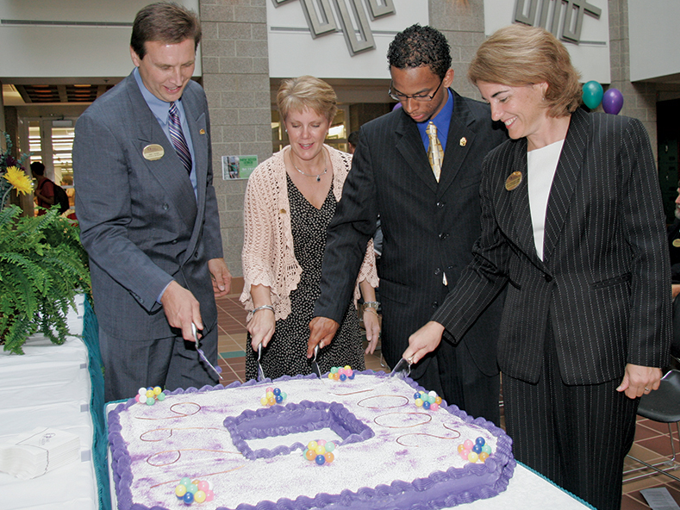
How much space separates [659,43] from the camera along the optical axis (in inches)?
364

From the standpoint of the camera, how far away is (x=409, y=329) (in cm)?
203

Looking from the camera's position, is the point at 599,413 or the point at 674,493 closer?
the point at 599,413

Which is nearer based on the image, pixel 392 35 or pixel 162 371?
pixel 162 371

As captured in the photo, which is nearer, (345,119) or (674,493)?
(674,493)

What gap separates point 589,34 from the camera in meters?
9.62

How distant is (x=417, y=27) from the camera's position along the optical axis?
1.89 metres

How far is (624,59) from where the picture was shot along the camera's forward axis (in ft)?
31.9

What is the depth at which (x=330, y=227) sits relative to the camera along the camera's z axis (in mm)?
2194

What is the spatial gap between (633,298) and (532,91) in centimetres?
57

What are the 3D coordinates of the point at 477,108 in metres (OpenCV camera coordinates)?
(0.44, -0.47, 2.06)

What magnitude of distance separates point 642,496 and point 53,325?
2521 mm

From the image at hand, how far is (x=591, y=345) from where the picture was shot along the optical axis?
158 cm

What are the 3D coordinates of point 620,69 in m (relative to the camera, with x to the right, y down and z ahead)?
(4.28, -2.84, 9.75)

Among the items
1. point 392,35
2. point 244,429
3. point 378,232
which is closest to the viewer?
point 244,429

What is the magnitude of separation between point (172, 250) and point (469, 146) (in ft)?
3.19

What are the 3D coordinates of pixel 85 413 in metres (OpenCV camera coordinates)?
(-0.62, 0.38, 1.57)

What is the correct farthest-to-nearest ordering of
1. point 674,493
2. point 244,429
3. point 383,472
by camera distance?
point 674,493 > point 244,429 > point 383,472

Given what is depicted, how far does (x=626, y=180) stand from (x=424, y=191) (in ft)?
2.04

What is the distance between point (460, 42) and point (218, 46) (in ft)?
11.0

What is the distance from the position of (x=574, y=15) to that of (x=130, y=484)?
999cm

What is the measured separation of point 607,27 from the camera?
9.71 metres

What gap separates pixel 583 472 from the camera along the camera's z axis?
1623 millimetres
